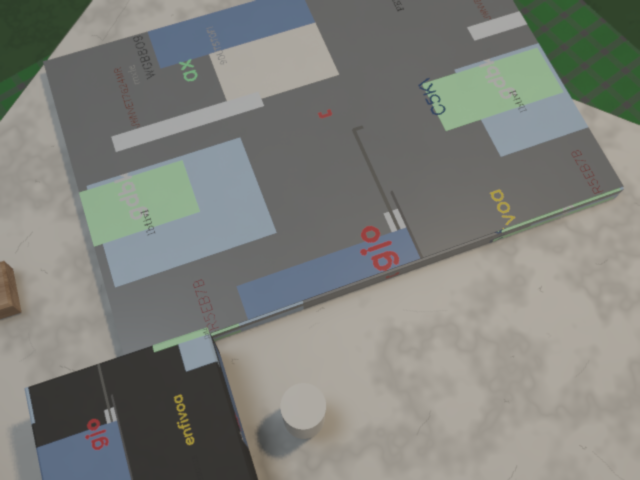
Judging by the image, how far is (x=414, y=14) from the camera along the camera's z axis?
36.5cm

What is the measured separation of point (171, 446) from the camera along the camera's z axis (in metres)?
0.254

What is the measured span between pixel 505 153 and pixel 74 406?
21.8 centimetres

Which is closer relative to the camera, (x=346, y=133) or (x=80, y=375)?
(x=80, y=375)

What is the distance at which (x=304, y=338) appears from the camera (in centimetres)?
31.1

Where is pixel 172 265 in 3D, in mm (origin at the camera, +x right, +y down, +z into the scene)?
(-65, 11, 311)

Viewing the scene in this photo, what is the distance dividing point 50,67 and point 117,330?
141 mm

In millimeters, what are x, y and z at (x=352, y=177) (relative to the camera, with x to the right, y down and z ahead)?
(15, -29, 329)

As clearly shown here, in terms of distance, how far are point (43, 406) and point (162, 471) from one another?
1.99 inches

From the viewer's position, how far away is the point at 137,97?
1.129 feet

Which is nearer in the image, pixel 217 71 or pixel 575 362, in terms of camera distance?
pixel 575 362

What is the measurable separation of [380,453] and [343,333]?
0.173ft

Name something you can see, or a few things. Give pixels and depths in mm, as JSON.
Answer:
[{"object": "book", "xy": [312, 153], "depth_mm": 333}]

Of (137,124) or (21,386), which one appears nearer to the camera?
(21,386)

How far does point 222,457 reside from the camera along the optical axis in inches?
9.95

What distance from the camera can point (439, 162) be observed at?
33.2cm

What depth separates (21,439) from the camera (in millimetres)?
293

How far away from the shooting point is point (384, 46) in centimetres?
35.7
